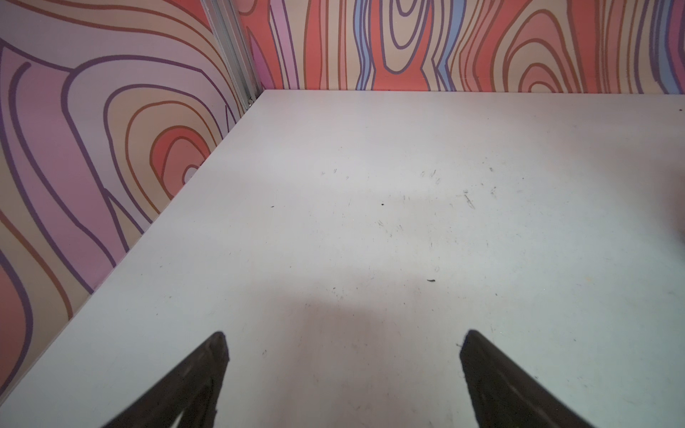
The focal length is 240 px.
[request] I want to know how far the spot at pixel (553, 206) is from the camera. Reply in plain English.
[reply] The depth is 0.214 meters.
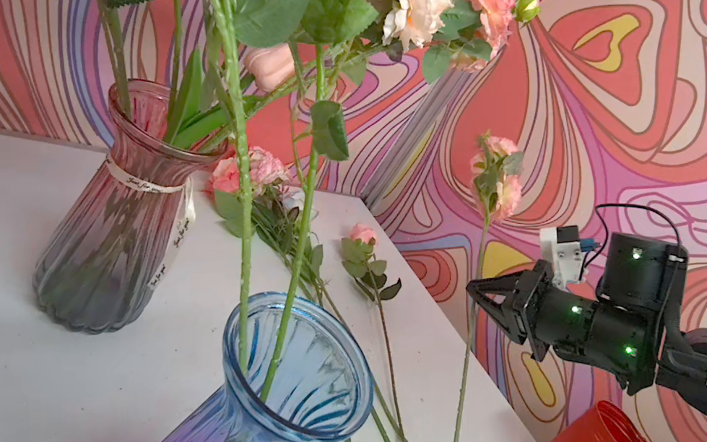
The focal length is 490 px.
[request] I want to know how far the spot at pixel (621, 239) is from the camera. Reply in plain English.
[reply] The depth is 0.448 meters.
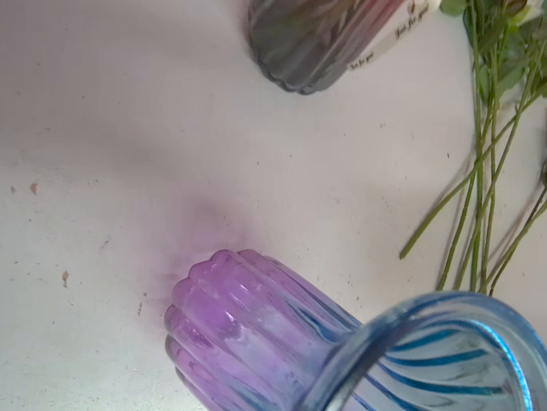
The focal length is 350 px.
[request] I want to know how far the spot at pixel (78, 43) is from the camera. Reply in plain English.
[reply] The depth is 0.281 meters.
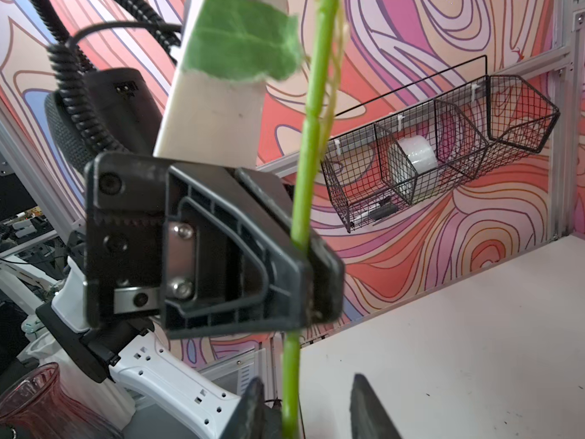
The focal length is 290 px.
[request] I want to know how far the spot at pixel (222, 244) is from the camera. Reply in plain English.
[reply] The depth is 0.114 meters.
